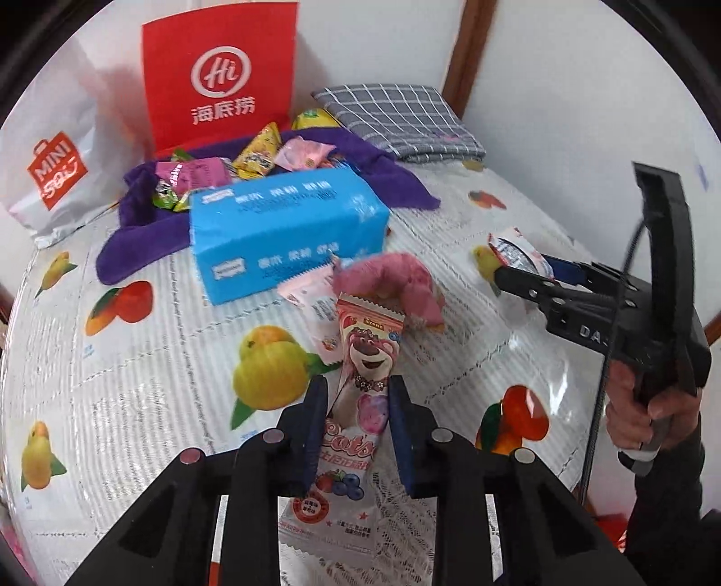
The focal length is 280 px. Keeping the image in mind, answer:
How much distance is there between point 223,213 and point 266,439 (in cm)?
17.1

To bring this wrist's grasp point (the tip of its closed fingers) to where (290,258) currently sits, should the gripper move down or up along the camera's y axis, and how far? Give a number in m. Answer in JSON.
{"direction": "up", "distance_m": 0.075}

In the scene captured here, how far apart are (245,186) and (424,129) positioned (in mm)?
442

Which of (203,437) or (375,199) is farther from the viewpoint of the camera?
(375,199)

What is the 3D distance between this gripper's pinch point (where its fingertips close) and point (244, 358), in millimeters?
91

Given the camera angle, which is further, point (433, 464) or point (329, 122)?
point (329, 122)

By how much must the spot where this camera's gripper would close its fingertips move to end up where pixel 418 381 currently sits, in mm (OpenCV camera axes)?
(44, 12, 53)

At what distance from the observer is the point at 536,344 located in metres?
0.219

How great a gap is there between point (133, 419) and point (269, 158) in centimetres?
33.4

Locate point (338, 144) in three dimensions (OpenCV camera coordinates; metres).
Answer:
(-0.026, -0.269, 0.383)

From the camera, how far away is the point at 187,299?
0.660 feet

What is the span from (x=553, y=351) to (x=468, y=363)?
10.8 cm

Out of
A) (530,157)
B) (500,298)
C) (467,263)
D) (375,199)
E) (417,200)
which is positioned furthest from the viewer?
(530,157)

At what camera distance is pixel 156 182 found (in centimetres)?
28.9

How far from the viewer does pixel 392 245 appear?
27.3 centimetres

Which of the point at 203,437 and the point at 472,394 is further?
the point at 472,394

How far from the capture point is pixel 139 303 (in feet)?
0.626

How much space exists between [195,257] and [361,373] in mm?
135

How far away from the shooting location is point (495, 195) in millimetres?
398

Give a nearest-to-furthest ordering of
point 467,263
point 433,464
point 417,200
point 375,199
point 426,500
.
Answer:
point 433,464, point 426,500, point 375,199, point 467,263, point 417,200

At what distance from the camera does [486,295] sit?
24.5cm

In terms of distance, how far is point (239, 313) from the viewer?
200 mm

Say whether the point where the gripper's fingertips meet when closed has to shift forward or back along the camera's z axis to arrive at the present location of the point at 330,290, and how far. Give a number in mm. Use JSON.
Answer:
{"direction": "forward", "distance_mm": 64}

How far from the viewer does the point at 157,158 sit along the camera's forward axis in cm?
29.1

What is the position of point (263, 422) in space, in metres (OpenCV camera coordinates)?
(-0.055, 0.066, 0.153)

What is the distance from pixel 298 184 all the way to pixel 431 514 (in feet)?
0.855

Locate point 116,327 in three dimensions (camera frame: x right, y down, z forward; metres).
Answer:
(-0.205, 0.012, 0.172)
